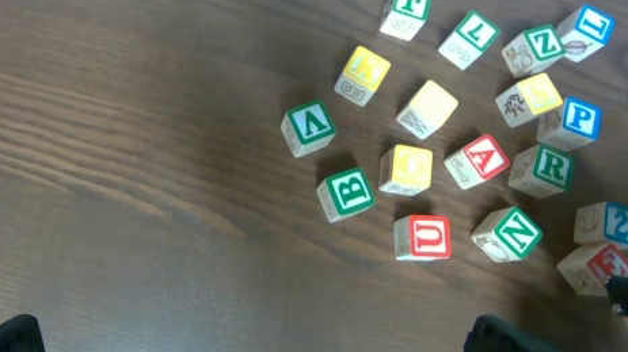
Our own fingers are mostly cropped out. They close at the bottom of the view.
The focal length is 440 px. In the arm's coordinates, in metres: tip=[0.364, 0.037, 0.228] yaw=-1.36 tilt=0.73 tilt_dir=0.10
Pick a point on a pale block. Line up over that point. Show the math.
Pale block: at (307, 123)
Where the gripper would land: (218, 318)
Offset right in the image ≈ 0.062 m
Offset up in the image ≈ 0.142 m
Image right, in the arm's axes = (cos(yaw), sin(yaw)) = (cos(-1.36), sin(-1.36)) = (0.209, -0.978)
Image up, in the arm's axes = (-sin(yaw), cos(yaw)) = (0.978, 0.209)
Move = offset right × image right + offset up × image up = 0.062 × (0.209, -0.978) + 0.142 × (0.978, 0.209) = (0.152, -0.031) m
Goal = tip + move = (0.364, 0.037) + (0.152, -0.031) = (0.516, 0.006) m
Length of the move = √(0.152² + (-0.031)²) = 0.155 m
Lined up already (within 0.02 m)? 0.155 ≥ 0.02, so no
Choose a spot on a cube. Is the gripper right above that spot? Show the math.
Cube: at (475, 34)
Where the gripper would land: (218, 318)
Offset right in the image ≈ 0.206 m
Offset up in the image ≈ 0.228 m
Image right, in the arm's axes = (cos(yaw), sin(yaw)) = (cos(-1.36), sin(-1.36)) = (0.209, -0.978)
Image up, in the arm's axes = (-sin(yaw), cos(yaw)) = (0.978, 0.209)
Move = offset right × image right + offset up × image up = 0.206 × (0.209, -0.978) + 0.228 × (0.978, 0.209) = (0.266, -0.154) m
Goal = tip + move = (0.364, 0.037) + (0.266, -0.154) = (0.630, -0.117) m
Length of the move = √(0.266² + (-0.154)²) = 0.307 m
Lined up (within 0.02 m)? 0.307 ≥ 0.02, so no
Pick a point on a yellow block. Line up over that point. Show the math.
Yellow block: at (366, 68)
Where the gripper would land: (218, 318)
Offset right in the image ≈ 0.111 m
Offset up in the image ≈ 0.190 m
Image right, in the arm's axes = (cos(yaw), sin(yaw)) = (cos(-1.36), sin(-1.36)) = (0.209, -0.978)
Image up, in the arm's axes = (-sin(yaw), cos(yaw)) = (0.978, 0.209)
Move = offset right × image right + offset up × image up = 0.111 × (0.209, -0.978) + 0.190 × (0.978, 0.209) = (0.209, -0.069) m
Goal = tip + move = (0.364, 0.037) + (0.209, -0.069) = (0.573, -0.032) m
Length of the move = √(0.209² + (-0.069)²) = 0.220 m
Lined up already (within 0.02 m)? 0.220 ≥ 0.02, so no
